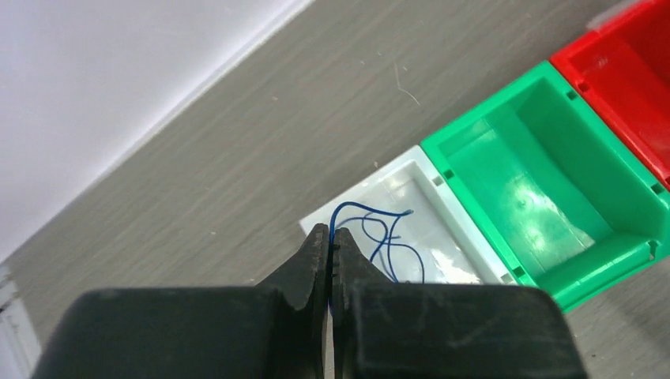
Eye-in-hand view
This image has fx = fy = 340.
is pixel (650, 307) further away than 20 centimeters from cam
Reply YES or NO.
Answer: YES
